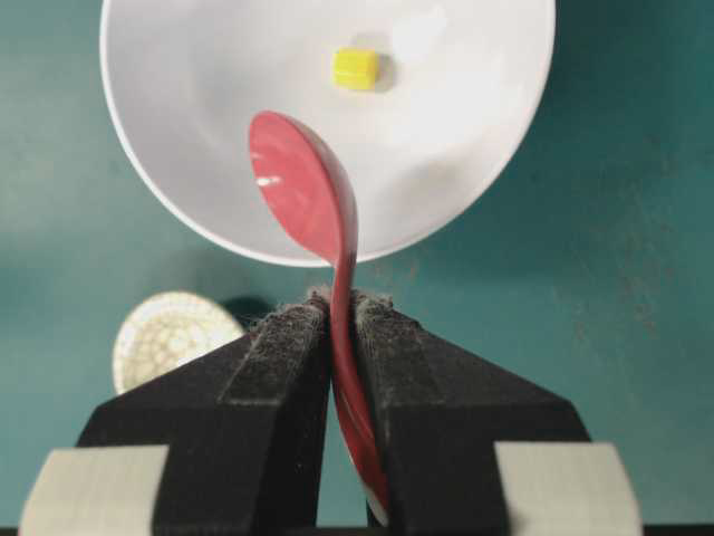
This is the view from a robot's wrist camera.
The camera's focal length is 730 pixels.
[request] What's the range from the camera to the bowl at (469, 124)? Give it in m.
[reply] The z-distance from the camera to the bowl at (469, 124) is 0.248 m.
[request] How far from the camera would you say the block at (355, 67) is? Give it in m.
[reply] The estimated depth of the block at (355, 67) from the camera is 0.265 m.
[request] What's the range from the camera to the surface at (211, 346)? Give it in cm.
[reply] Along the camera's viewing axis, the surface at (211, 346) is 29.9 cm out.
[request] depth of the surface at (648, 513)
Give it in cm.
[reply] The distance from the camera to the surface at (648, 513) is 27.6 cm.
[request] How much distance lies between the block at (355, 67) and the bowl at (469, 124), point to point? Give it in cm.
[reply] Going straight from the block at (355, 67) to the bowl at (469, 124) covers 4.9 cm.
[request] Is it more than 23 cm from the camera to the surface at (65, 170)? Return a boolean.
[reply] True
